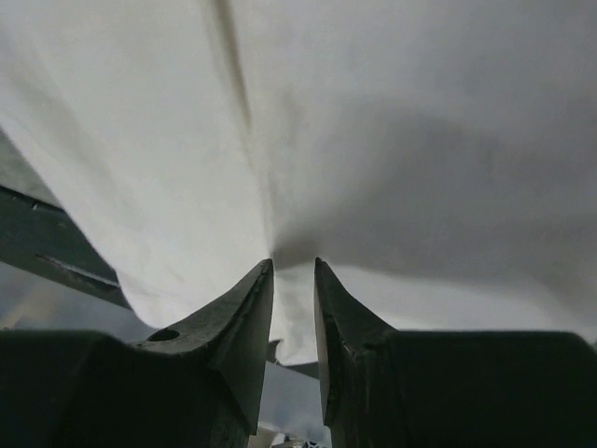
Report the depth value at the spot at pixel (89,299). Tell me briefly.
The spot at pixel (89,299) appears at a camera distance of 12.4 in.

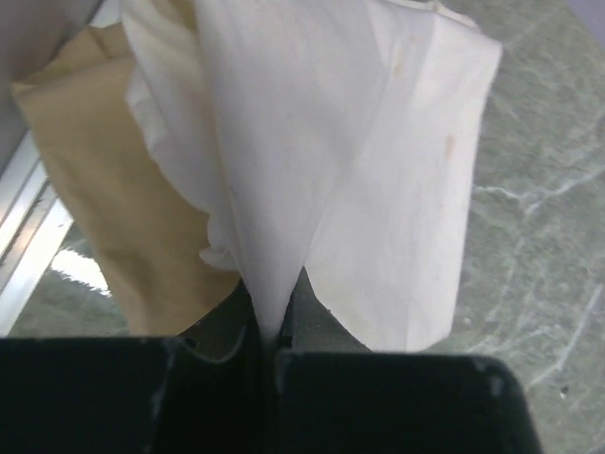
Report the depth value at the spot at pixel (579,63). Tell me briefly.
The spot at pixel (579,63) appears at a camera distance of 13.7 in.

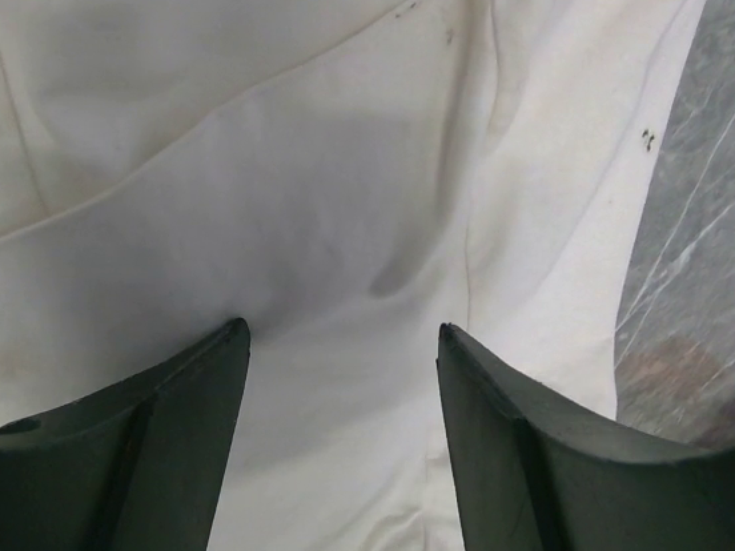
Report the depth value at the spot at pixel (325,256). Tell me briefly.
The spot at pixel (325,256) appears at a camera distance of 5.8 in.

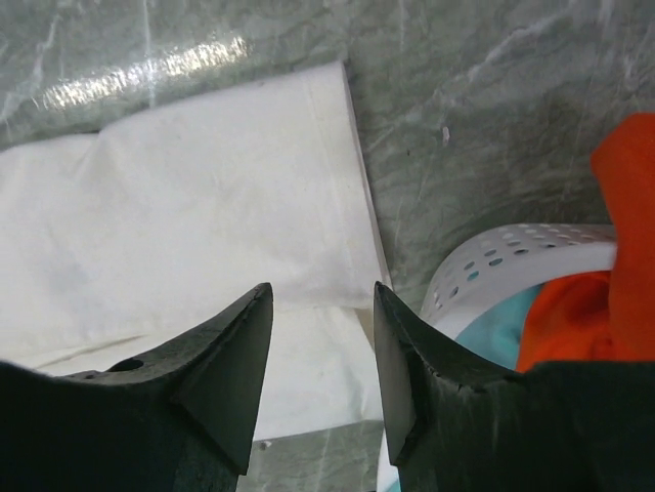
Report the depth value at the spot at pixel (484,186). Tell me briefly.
The spot at pixel (484,186) appears at a camera distance of 8.7 in.

